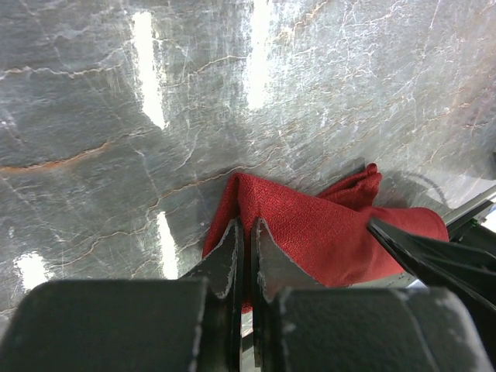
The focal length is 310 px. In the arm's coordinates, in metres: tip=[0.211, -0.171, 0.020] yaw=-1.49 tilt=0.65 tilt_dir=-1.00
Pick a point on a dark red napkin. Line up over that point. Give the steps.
Dark red napkin: pixel (321, 232)
Where the gripper would land: (238, 215)
Offset right in the picture: about 0.045 m
Offset up in the picture: about -0.022 m
Picture right, in the arm's axes = (cos(yaw), sin(yaw)) = (cos(-1.49), sin(-1.49)) = (0.081, -0.997)
Picture up, in the arm's axes = (-sin(yaw), cos(yaw)) = (0.997, 0.081)
Move = offset right * picture right + offset up * picture up = 0.045 * (0.081, -0.997) + (-0.022) * (0.997, 0.081) = (-0.018, -0.047) m
New position = tip + move = (0.211, -0.171) + (-0.018, -0.047) = (0.193, -0.218) m
Length of the move = sqrt((-0.018)^2 + (-0.047)^2) = 0.050 m
Lined up to begin with (within 0.02 m)? 0.050 >= 0.02, so no
